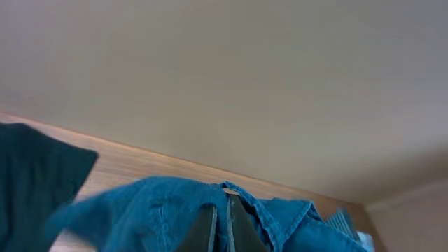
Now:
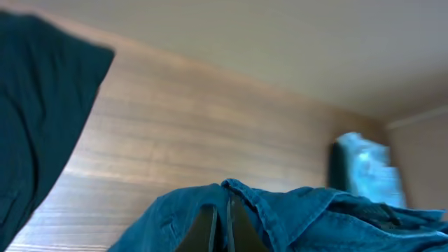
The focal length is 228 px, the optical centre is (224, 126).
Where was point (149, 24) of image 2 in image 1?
[134, 129]
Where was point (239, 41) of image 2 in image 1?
[218, 140]
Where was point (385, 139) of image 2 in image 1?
[367, 222]
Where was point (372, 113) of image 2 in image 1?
[349, 195]
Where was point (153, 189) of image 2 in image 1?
out of view
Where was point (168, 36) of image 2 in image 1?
[151, 137]
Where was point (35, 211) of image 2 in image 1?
out of view
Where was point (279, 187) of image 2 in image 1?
out of view
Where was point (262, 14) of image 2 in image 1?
[237, 120]
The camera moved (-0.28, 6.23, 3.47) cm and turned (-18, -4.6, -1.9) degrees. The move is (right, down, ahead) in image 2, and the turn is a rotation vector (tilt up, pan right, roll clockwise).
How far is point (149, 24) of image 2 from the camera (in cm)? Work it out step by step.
In image 1: (134, 129)
Lens distortion: small
With the camera's turn undone = (134, 129) rotated by (18, 4.6, 1.9) degrees = (152, 53)
Parallax in y = 53 - 24 = 29 px
Pixels from centre = 53 - 126 = -73 px
Depth = (focal length · move down - pixels from centre · move ahead) / parallax = (228 · 6.23 - (-73) · 3.47) / 29 = (1420.44 - (-253.31)) / 29 = 1673.75 / 29 = 57.7 cm
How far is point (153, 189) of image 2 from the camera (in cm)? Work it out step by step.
In image 1: out of view, so can't triangulate
Depth by eye ≈ 48.4 cm
